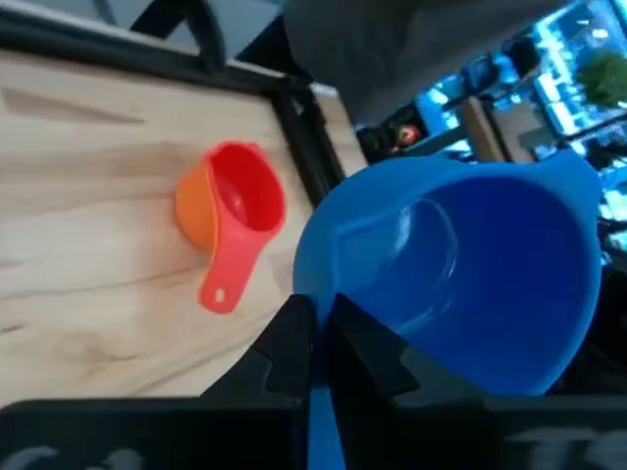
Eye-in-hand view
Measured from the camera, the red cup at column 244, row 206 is 15 in away.
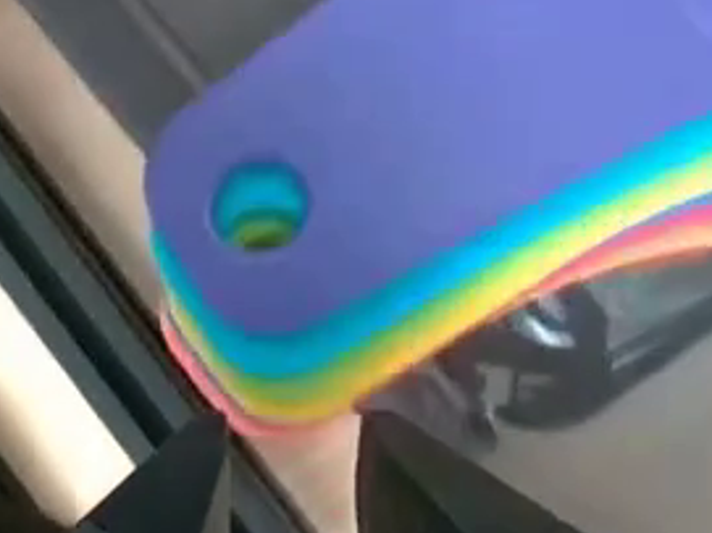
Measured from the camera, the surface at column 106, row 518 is 3 in away.
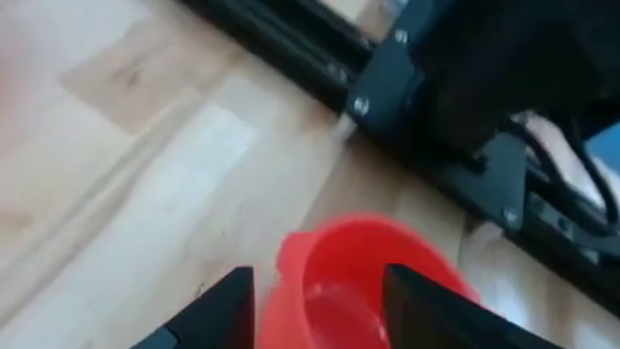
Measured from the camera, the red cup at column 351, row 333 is 8 in away.
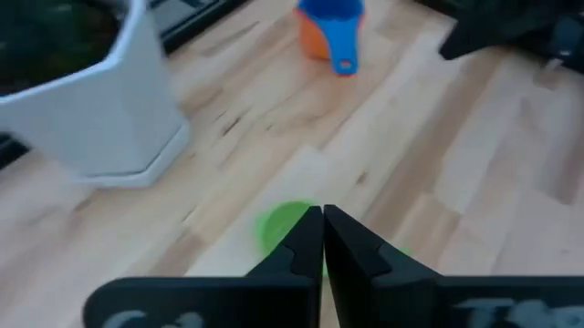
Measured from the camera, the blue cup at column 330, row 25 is 13 in away.
